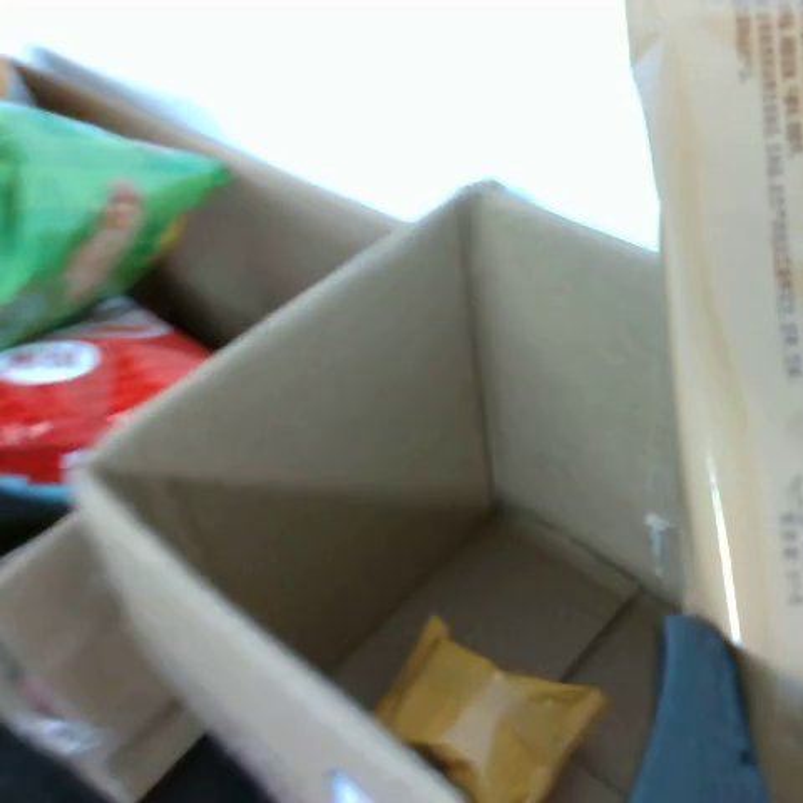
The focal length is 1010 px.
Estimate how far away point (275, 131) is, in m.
0.465
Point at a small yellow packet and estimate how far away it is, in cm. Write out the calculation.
Pixel: (489, 725)
Opposite edges: (404, 666), (564, 763)
Apparent span = sqrt((564 - 404)**2 + (763 - 666)**2) = 187 px
Actual span ~ 8.0 cm
Distance from the camera = focal length * actual span / apparent span = 1010 * 8.0 / 187 = 43.2 cm
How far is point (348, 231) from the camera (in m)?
0.440
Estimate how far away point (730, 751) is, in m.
0.086
